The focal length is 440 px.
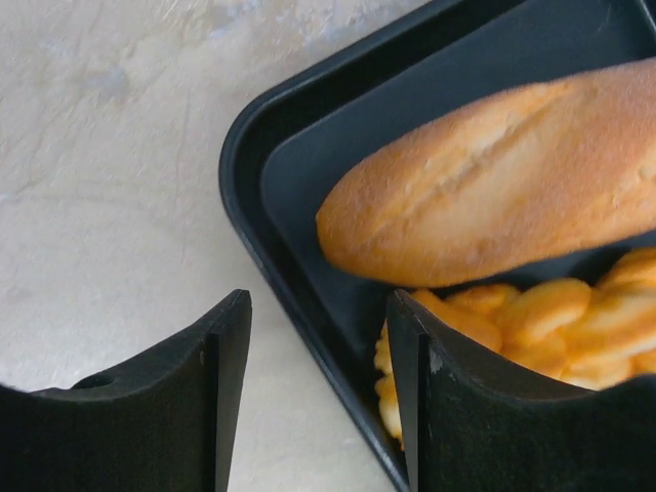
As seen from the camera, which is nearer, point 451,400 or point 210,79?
point 451,400

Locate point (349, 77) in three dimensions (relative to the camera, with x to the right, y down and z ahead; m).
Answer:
(0.009, -0.071, 0.186)

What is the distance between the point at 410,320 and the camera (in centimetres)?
11.3

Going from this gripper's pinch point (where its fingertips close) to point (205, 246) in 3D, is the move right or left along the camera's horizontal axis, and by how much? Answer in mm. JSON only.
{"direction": "left", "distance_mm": 49}

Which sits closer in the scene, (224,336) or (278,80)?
(224,336)

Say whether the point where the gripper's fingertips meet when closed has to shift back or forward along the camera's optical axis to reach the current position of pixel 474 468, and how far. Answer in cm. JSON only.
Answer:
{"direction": "back", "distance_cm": 8.4}

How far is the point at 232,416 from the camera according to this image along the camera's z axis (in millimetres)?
117

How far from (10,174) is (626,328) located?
0.264 metres

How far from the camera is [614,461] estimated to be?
0.039 metres

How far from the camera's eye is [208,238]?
0.619 feet

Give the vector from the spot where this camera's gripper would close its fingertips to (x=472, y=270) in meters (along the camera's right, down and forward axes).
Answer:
(0.056, -0.009, 0.014)

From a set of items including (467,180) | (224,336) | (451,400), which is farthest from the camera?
(467,180)

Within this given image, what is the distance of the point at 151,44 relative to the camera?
18.5 centimetres

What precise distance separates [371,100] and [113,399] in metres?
0.174

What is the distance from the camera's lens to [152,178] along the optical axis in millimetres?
185

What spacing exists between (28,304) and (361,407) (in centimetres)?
14.2

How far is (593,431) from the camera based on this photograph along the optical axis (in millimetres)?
42

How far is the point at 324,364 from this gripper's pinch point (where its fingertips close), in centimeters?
3.7

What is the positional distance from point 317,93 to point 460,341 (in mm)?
125

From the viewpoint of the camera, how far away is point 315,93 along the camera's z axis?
18.4 centimetres

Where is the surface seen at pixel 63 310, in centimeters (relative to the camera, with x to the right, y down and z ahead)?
(-10.9, 2.6, 17.9)

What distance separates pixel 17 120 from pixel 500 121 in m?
0.189

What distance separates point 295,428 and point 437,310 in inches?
3.26

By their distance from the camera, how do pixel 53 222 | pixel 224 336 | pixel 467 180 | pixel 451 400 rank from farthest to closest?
pixel 53 222 > pixel 467 180 > pixel 224 336 > pixel 451 400

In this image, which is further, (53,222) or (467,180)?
(53,222)

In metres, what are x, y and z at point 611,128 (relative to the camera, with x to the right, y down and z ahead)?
(0.103, -0.043, 0.160)

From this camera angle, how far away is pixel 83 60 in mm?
181
